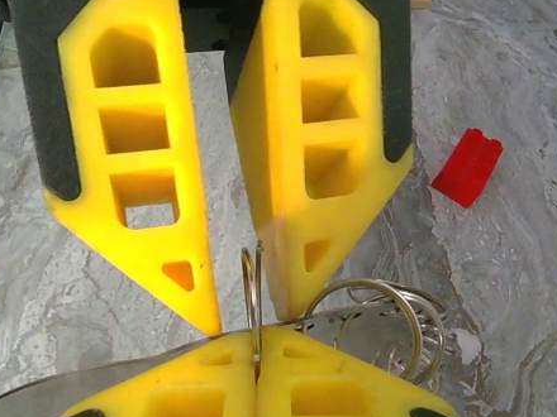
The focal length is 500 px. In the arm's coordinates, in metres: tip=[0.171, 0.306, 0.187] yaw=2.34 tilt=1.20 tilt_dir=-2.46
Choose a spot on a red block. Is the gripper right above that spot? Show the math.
Red block: at (465, 175)
Where the gripper would land: below the image
Gap right in the image: about 0.188 m
Gap up in the image: about 0.202 m
Image right, in the arm's axes = (cos(yaw), sin(yaw)) = (cos(2.34), sin(2.34)) = (-0.696, 0.718)
Image up, in the arm's axes = (-sin(yaw), cos(yaw)) = (-0.718, -0.696)
Move = gap right * image right + gap up * image up = 0.188 * (-0.696, 0.718) + 0.202 * (-0.718, -0.696) = (-0.276, -0.006) m
Target = tip + move = (0.171, 0.306) + (-0.276, -0.006) = (-0.105, 0.300) m
Length of the move = sqrt((-0.276)^2 + (-0.006)^2) = 0.276 m
Lined up (within 0.02 m)? 0.276 >= 0.02, so no
